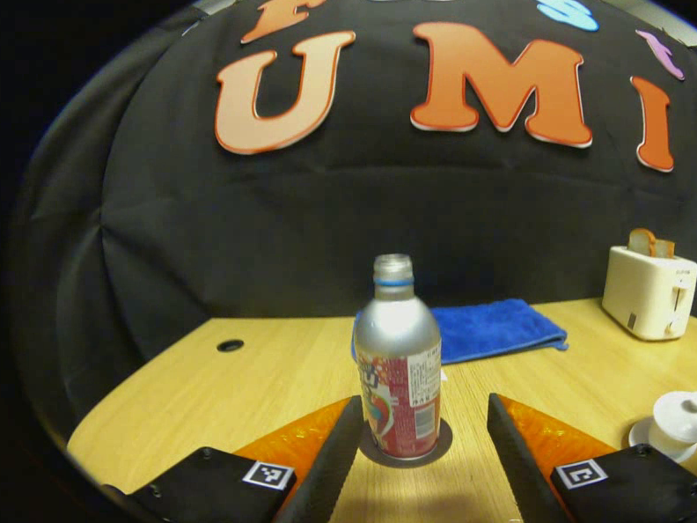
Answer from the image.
the spot at <351, 126> depth (millimeters)	317
depth reading for the spot at <287, 140> (millimeters)	332
larger camera distance the spot at <253, 183> or the spot at <470, 143>	spot at <253, 183>
the spot at <298, 235> observed depth (millimeters)	379
